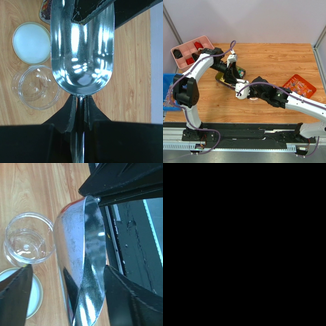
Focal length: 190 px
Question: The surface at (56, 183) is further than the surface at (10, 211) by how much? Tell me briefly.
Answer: Just about 0.075 metres.

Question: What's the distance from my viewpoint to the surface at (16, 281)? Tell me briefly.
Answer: Maybe 0.103 metres.

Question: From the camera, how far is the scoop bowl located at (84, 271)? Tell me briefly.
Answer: About 0.127 metres from the camera.

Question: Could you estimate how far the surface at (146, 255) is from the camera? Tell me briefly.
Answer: It's about 0.467 metres away.

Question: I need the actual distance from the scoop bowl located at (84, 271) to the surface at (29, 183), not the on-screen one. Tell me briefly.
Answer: 0.323 metres or so.

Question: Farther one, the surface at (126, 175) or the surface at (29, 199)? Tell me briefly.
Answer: The surface at (29, 199) is further away.

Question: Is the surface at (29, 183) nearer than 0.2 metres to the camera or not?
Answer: no

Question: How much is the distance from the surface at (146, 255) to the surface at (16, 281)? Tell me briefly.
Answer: Around 0.412 metres.

